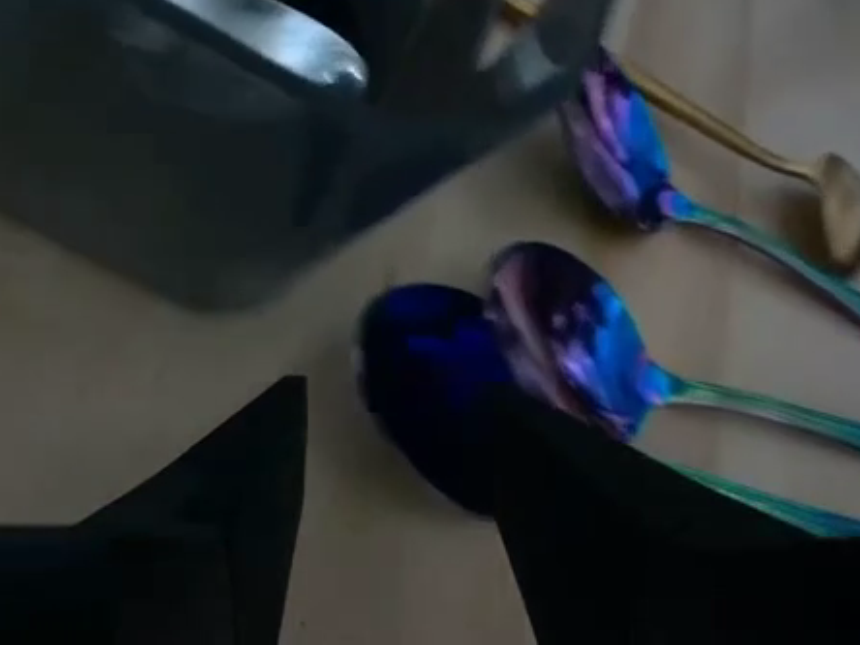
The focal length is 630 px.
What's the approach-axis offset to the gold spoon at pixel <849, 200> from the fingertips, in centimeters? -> 9.1
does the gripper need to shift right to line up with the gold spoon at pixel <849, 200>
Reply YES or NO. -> YES
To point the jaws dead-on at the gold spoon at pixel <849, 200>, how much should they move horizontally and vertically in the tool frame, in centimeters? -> right: 14.3, then up: 2.0
